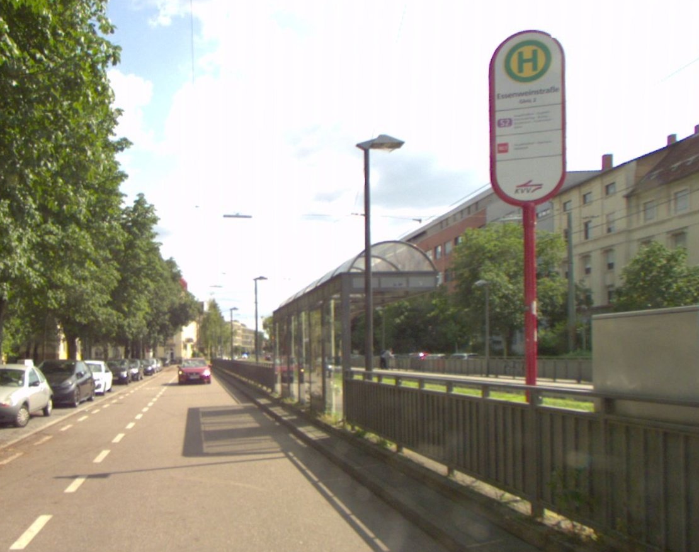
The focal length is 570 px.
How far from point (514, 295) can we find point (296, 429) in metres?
38.4

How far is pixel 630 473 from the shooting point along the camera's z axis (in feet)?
12.2

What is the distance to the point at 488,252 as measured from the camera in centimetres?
5553

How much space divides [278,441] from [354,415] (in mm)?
2120

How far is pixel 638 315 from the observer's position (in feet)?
106

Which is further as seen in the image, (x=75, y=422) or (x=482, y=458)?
(x=75, y=422)

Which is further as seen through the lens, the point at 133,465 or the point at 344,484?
the point at 133,465

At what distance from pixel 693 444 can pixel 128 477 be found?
6281mm

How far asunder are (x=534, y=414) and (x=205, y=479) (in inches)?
174

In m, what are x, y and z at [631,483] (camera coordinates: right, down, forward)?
(1.49, 1.19, 3.73)

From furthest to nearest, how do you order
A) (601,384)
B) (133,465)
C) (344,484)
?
(133,465), (344,484), (601,384)

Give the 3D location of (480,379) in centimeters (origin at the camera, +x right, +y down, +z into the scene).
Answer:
(540, 477, 2856)

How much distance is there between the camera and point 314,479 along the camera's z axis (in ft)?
24.4

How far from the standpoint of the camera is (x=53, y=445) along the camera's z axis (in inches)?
382

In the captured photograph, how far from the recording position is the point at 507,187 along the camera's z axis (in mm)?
5284

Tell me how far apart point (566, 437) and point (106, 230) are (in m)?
19.4

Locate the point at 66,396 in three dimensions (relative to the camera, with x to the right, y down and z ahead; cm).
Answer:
(-850, 352, 1560)

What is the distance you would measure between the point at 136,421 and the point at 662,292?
87.5 feet

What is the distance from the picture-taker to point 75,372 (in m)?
17.7

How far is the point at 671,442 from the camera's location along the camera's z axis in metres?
3.55

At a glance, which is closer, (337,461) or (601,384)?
(601,384)

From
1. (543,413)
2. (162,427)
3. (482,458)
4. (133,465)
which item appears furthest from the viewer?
(162,427)

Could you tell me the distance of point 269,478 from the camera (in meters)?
7.44
